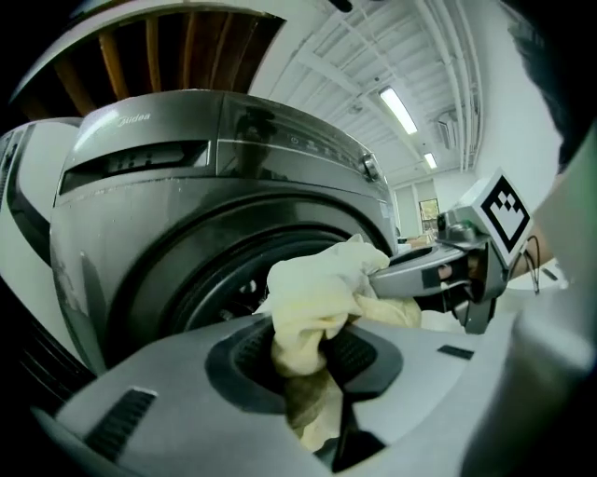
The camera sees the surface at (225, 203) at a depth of 0.10 metres.
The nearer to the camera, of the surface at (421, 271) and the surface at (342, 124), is the surface at (421, 271).
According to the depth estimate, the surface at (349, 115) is 1.76 metres from the camera.
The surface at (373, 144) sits 2.57 metres from the camera.
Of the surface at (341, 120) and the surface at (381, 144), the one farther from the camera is the surface at (381, 144).
